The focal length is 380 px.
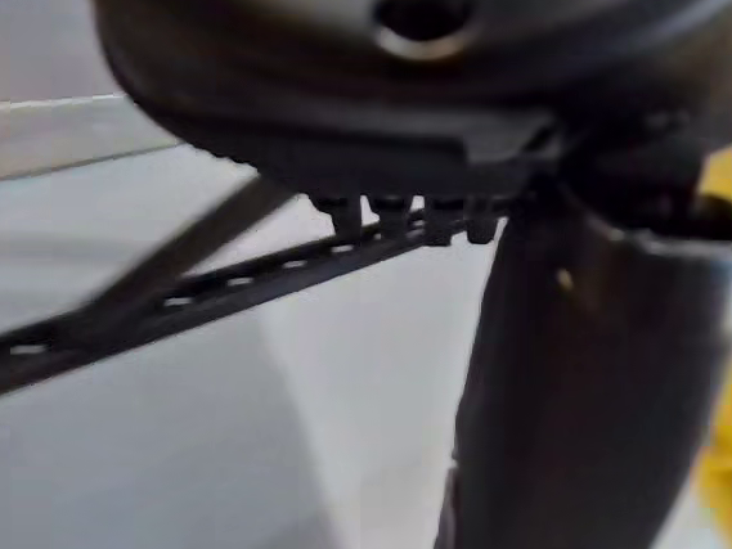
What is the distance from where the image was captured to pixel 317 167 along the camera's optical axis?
0.053 m

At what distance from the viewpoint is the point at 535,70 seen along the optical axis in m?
0.040

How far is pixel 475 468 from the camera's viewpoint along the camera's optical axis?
0.062 meters

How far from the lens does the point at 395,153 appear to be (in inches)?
1.91

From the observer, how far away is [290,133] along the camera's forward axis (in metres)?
0.047

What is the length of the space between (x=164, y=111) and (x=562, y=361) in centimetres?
5.8

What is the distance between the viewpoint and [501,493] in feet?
0.193

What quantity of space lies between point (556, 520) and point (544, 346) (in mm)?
30

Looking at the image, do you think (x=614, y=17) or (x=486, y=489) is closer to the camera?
(x=614, y=17)

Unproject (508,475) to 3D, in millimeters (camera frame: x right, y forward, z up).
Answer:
(23, 57, -32)

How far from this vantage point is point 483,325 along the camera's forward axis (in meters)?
0.059

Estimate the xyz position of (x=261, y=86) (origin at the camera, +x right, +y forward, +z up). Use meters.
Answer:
(-0.011, 0.044, 0.020)

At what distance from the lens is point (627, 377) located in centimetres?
4.4

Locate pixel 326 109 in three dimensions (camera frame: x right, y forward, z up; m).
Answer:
(-0.004, 0.045, 0.018)

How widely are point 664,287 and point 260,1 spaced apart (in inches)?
1.99

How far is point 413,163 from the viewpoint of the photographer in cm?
5.0

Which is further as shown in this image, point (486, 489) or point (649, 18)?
point (486, 489)

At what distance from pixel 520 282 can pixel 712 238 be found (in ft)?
0.073
